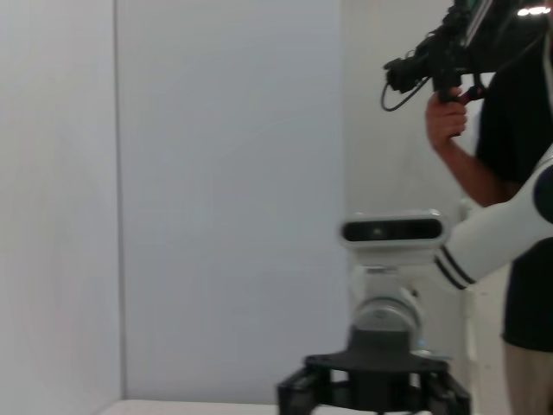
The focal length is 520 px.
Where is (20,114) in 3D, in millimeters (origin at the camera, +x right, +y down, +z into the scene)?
(-295, -112, 627)

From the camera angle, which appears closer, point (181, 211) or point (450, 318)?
point (181, 211)

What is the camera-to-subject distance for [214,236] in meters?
0.852

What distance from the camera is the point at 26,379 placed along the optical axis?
0.620 meters

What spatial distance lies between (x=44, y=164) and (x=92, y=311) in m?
0.230

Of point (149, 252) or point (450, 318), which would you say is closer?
point (149, 252)

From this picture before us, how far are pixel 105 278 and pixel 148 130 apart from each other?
24.9 centimetres

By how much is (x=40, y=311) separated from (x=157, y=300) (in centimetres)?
23.1

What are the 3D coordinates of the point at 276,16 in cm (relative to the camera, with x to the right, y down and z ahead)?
(0.9, -31.1, 85.4)

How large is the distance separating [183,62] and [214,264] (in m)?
0.334

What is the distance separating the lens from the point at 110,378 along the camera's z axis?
0.813 m

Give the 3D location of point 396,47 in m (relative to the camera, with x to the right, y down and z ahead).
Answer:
(0.303, -0.394, 1.282)

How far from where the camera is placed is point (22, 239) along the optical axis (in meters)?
0.621

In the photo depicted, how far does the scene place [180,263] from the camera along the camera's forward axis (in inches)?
33.70

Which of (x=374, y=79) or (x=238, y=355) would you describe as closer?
(x=238, y=355)

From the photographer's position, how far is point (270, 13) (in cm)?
85.5

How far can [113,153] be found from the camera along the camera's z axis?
0.850 m

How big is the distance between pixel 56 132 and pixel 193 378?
1.413 ft

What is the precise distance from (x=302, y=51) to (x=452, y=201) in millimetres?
598

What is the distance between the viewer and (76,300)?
0.730 meters

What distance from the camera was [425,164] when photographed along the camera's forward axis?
1.259 m
